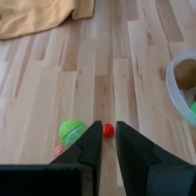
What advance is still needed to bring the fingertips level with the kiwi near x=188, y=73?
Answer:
218 mm.
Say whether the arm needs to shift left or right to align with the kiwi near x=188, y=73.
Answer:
Right.
